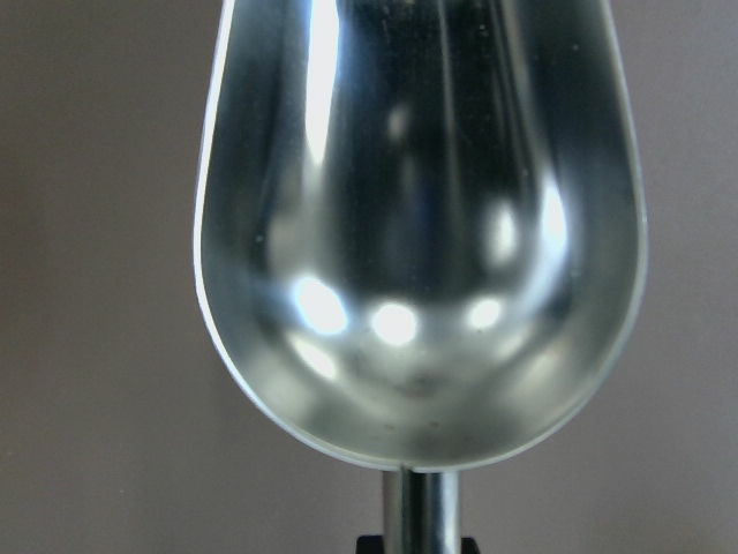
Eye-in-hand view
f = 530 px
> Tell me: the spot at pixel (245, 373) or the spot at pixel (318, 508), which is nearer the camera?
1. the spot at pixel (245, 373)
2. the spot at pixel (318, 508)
1
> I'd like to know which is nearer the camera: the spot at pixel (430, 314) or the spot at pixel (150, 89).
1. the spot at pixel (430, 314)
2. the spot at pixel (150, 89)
1
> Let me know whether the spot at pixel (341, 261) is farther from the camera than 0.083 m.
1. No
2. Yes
2
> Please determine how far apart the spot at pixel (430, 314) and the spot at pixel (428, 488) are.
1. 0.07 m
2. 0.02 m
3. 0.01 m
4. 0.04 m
4
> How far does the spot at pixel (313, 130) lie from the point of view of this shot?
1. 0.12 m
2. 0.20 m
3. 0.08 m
1
